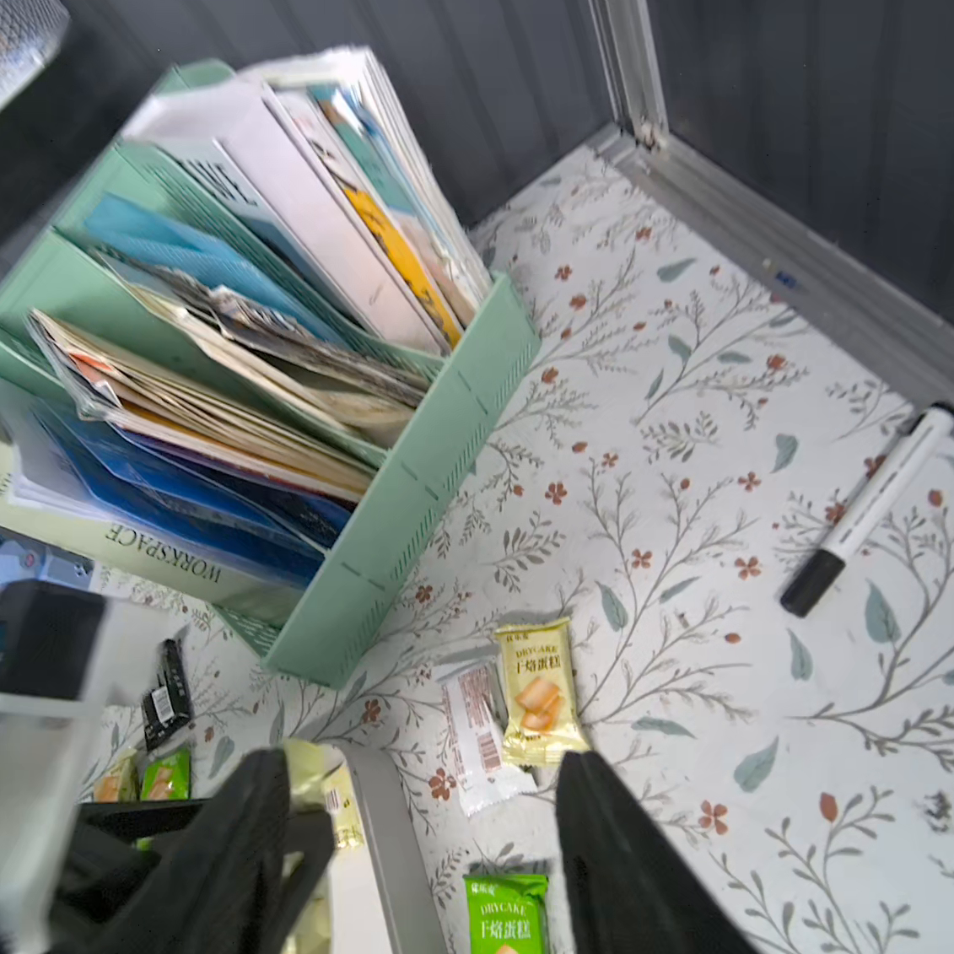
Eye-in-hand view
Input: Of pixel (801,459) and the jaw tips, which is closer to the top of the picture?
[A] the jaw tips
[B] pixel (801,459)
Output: B
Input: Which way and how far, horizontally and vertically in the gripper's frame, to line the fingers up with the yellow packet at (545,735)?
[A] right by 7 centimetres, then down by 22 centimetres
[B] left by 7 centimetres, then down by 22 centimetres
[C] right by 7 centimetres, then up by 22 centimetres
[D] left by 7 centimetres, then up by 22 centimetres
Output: A
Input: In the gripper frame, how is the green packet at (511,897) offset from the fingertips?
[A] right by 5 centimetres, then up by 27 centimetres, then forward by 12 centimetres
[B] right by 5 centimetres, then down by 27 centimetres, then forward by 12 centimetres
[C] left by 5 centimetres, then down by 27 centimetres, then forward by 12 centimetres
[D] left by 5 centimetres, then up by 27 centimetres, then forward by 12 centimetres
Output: B
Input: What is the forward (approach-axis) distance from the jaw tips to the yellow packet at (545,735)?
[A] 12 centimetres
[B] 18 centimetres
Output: B
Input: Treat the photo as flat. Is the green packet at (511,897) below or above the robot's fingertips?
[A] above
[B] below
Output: B
